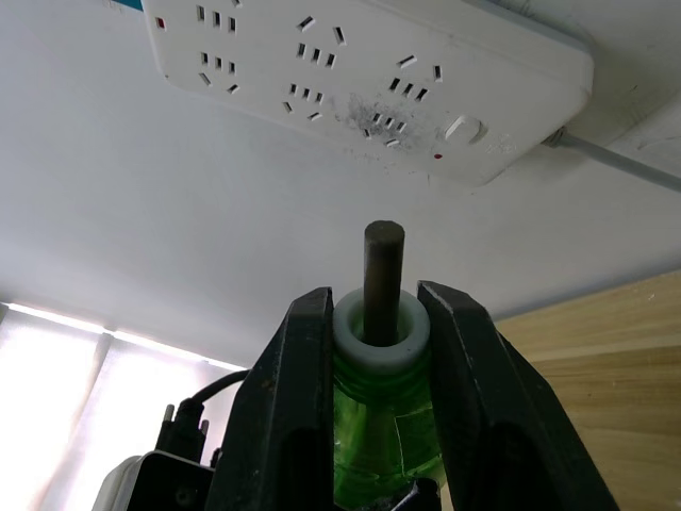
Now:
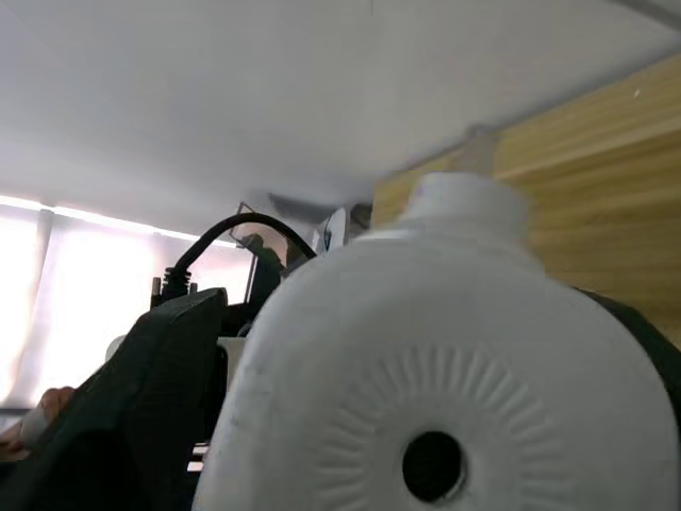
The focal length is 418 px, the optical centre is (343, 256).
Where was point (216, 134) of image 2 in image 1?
[268, 281]
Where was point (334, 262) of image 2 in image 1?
moved
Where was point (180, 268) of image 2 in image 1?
moved
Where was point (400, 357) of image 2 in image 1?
moved
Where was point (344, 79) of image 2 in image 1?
hidden
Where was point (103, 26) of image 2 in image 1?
[177, 193]
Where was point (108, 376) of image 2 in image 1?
on the gripper
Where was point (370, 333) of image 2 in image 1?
moved
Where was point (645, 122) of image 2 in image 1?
out of view
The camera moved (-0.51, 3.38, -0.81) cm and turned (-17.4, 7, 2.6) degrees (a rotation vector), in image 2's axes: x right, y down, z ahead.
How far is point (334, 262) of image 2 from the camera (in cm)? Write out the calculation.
In image 1: it moved, so can't triangulate
Depth ≈ 6.7 cm
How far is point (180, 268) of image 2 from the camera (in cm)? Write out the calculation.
In image 1: it moved, so can't triangulate
Depth ≈ 19.3 cm
